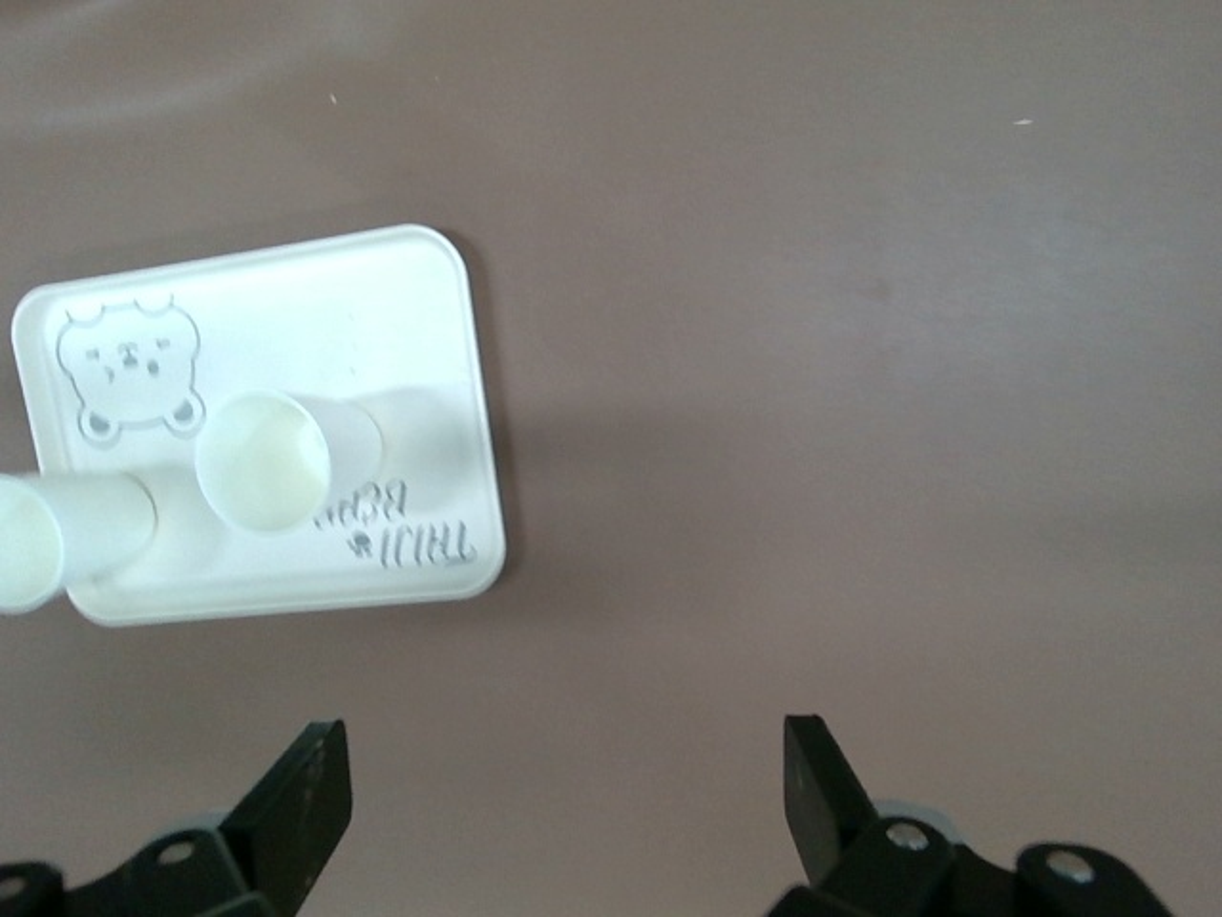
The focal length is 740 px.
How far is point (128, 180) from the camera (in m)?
0.457
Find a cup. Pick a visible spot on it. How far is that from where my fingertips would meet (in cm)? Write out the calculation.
Where the fingertips would meet: at (567, 730), depth ≈ 16.4 cm
Cup: at (277, 453), depth ≈ 41.5 cm
Forward = object depth - fingertip depth = 41.5 - 16.4 = 25.1 cm
Right of the fingertips ≈ -18.0 cm
Down from the fingertips ≈ -6.4 cm
Total distance = sqrt(forward^2 + right^2 + down^2) = sqrt(25.1^2 + (-18.0)^2 + (-6.4)^2) = 31.5 cm
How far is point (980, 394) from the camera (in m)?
0.398
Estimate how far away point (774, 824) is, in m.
0.446
